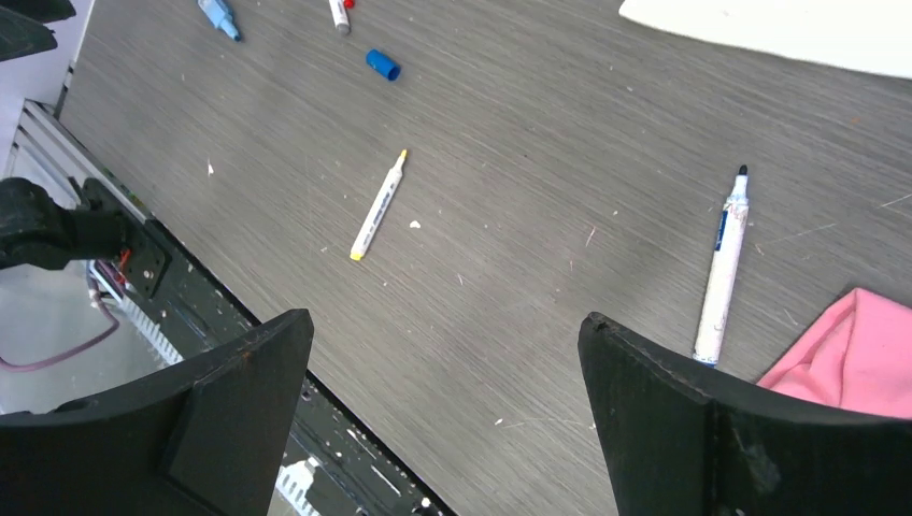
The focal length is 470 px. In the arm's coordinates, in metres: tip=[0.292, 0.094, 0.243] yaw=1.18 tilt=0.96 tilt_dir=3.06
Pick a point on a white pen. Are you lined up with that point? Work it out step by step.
White pen: at (394, 176)
Spot straight below the gripper: (566, 290)
Offset right in the picture: about -0.151 m
Offset up in the picture: about 0.102 m
Picture right, in the arm's axes = (cos(yaw), sin(yaw)) = (cos(1.18), sin(1.18)) = (0.381, 0.925)
Picture up, in the arm's axes = (-sin(yaw), cos(yaw)) = (-0.925, 0.381)
Move = offset right * picture right + offset up * picture up = -0.151 * (0.381, 0.925) + 0.102 * (-0.925, 0.381) = (-0.152, -0.101) m
New position = tip + move = (0.292, 0.094) + (-0.152, -0.101) = (0.140, -0.007) m
Length of the move = sqrt((-0.152)^2 + (-0.101)^2) = 0.182 m
Lined up (within 0.02 m)? 0.182 >= 0.02, so no
